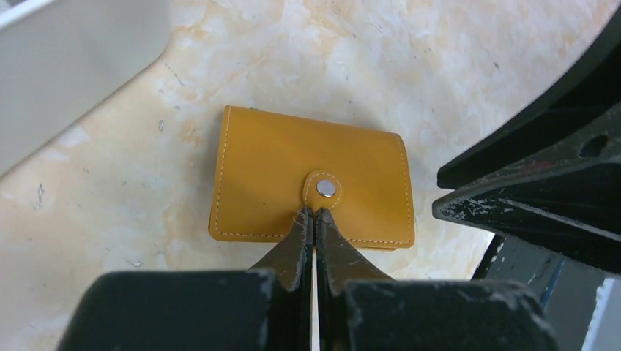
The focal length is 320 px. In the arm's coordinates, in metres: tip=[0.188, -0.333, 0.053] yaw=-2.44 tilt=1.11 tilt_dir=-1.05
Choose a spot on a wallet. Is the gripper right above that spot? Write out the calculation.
Wallet: at (298, 162)
Going straight down, the gripper lands at: (291, 221)
Error right in the picture ≈ -0.005 m (as if seen from straight overhead; perspective puts the point's pixel right of the landing spot)
Error up in the picture ≈ 0.028 m
Picture right, in the arm's axes = (cos(yaw), sin(yaw)) = (cos(-2.44), sin(-2.44)) = (-0.764, -0.645)
Picture up, in the arm's axes = (-sin(yaw), cos(yaw)) = (0.645, -0.764)
Move = error right × picture right + error up × picture up = -0.005 × (-0.764, -0.645) + 0.028 × (0.645, -0.764) = (0.022, -0.018) m
Goal = tip + move = (0.188, -0.333) + (0.022, -0.018) = (0.210, -0.351) m
Length of the move = √(0.022² + (-0.018)²) = 0.028 m
Lined up (within 0.02 m)? 0.028 ≥ 0.02, so no
